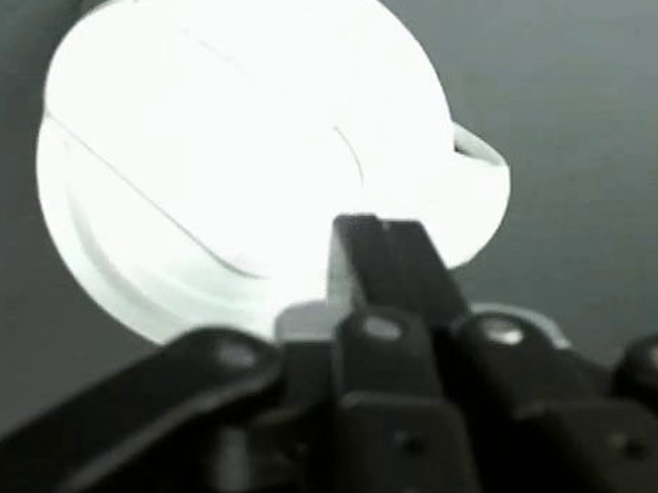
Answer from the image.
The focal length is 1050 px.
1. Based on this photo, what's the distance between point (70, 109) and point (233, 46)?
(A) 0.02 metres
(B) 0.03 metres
B
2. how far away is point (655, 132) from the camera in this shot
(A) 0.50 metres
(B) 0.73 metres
A
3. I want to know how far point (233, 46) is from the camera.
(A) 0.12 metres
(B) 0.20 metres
B
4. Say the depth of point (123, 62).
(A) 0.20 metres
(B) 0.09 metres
A
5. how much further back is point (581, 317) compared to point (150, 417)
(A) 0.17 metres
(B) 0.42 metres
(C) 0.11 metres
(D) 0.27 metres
B
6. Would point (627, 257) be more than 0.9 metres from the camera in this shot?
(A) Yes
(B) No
B
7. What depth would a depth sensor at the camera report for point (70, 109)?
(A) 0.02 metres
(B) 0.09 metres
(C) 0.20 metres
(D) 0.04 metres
C
